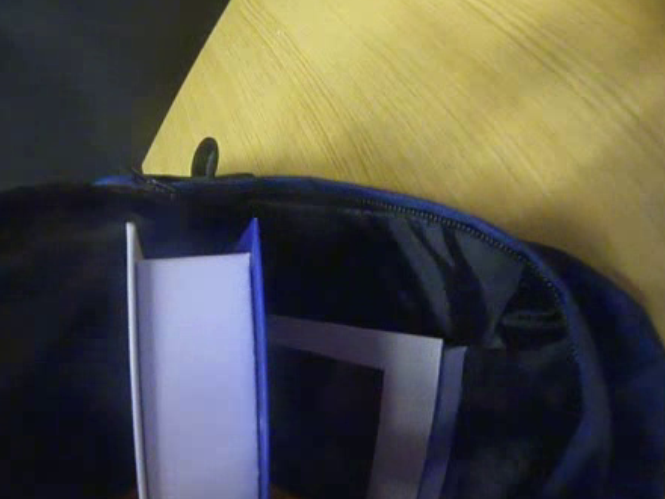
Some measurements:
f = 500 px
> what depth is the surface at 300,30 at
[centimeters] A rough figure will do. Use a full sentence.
Looking through the camera, the surface at 300,30 is about 35 centimeters away.
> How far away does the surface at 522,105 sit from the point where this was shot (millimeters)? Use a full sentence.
The surface at 522,105 is at a depth of 219 millimeters.
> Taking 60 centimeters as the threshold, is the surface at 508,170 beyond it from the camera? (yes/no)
no
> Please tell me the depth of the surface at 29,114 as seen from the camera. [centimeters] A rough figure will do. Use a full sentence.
The distance from the camera to the surface at 29,114 is 45 centimeters.
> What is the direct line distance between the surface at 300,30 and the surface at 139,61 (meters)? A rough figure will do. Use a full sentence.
Measured point to point, the surface at 300,30 and the surface at 139,61 are 0.21 meters apart.
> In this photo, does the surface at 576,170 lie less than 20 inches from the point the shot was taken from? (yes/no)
yes
